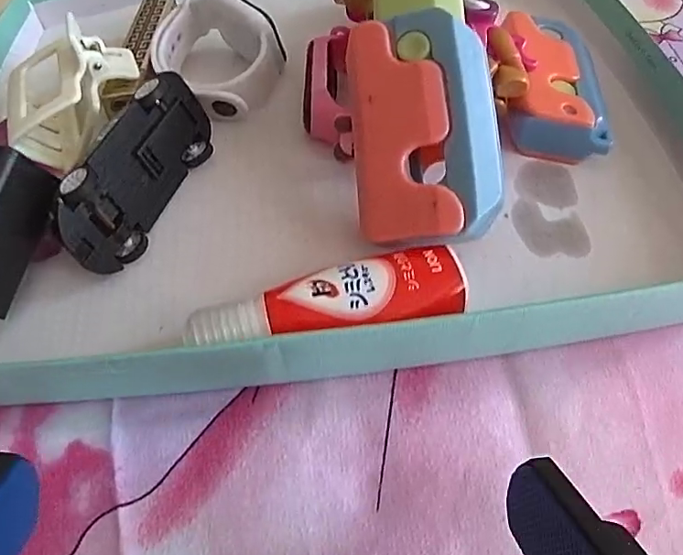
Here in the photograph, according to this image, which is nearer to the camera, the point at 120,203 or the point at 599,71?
the point at 120,203

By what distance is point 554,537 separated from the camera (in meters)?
0.087

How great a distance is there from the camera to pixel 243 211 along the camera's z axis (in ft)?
0.603

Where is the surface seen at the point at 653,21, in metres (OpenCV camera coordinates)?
(0.171, -0.136, 0.247)

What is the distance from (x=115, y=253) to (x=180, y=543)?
9.0cm

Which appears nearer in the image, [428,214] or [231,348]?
[231,348]

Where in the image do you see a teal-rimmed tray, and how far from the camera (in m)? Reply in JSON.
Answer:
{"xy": [75, 375], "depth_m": 0.133}

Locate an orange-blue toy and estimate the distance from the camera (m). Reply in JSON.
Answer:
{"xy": [418, 132], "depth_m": 0.153}

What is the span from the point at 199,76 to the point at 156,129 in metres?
0.064

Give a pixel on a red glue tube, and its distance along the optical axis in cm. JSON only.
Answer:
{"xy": [341, 294], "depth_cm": 14.4}

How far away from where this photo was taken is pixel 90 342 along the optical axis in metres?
0.160

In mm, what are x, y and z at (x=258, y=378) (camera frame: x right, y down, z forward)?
(-22, 27, 145)

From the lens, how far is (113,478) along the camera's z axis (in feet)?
0.450

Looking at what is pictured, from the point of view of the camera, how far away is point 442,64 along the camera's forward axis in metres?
0.153

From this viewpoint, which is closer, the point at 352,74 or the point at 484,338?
the point at 484,338

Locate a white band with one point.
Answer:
[225, 50]

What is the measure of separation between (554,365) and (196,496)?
0.106 meters

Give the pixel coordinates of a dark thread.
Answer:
[111,509]

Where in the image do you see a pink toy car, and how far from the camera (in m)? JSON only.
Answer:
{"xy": [323, 92], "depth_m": 0.188}

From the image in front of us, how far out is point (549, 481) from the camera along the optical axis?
95 mm

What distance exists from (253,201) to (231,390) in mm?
66

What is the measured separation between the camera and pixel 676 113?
19.1 centimetres

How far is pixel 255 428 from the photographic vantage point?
0.480ft
